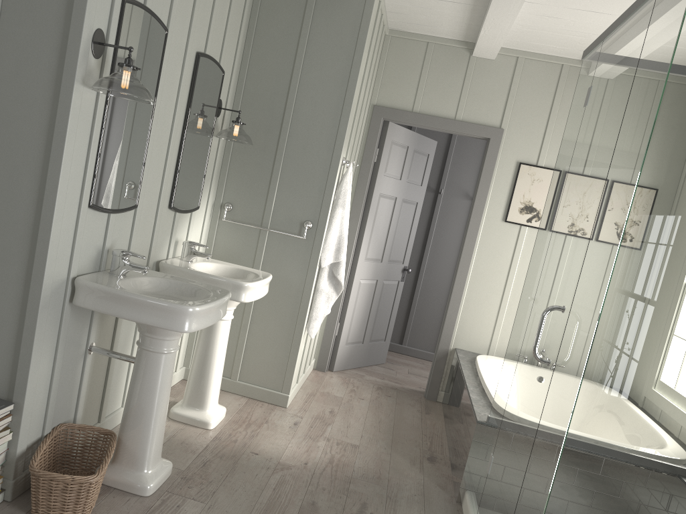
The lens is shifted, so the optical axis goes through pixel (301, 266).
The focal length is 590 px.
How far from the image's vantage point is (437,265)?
19.6 ft

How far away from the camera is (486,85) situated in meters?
4.50

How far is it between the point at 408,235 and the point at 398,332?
3.97 ft

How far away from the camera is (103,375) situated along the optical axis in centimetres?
290

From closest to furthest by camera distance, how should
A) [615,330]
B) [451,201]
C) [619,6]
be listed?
[615,330]
[619,6]
[451,201]

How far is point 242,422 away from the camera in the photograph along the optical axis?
3.56 metres

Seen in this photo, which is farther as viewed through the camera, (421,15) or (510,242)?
(510,242)

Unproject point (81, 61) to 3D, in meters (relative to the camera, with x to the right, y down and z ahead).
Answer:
(-0.79, -0.74, 2.13)

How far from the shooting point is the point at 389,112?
4624 mm

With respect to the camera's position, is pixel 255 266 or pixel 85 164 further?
pixel 255 266

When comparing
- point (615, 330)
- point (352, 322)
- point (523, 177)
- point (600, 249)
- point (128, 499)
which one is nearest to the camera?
point (615, 330)

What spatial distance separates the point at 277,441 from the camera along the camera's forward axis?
3.40 metres

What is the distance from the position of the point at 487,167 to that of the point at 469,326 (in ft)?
4.09

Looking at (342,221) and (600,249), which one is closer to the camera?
(600,249)

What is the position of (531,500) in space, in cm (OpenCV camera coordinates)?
(78, 80, 202)

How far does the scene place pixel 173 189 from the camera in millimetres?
3177

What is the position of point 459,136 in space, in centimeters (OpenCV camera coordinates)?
(155, -128, 581)

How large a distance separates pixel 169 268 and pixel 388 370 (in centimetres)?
283

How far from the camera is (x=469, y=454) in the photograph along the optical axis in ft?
10.1

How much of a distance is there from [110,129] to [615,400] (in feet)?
6.81

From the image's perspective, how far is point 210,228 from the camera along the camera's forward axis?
3.92 metres

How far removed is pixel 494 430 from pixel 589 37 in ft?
8.74

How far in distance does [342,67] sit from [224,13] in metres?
0.79
